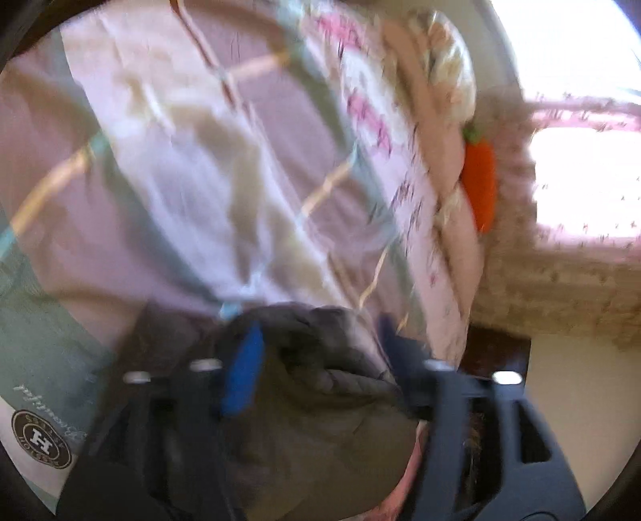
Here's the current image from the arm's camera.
Input: Could you tell me how far apart the spot at pixel 166,222 and the spot at pixel 297,141 really are?
Output: Straight line: 0.190 m.
Input: What's the depth to the spot at pixel 166,222?
Output: It's 0.179 m away.
Input: Quick one: how much further out is the spot at pixel 385,179 than the spot at pixel 220,170?
Output: Estimated 0.246 m.
Input: Depth of the spot at pixel 306,148 from the viewer?
Output: 0.299 m, roughly.
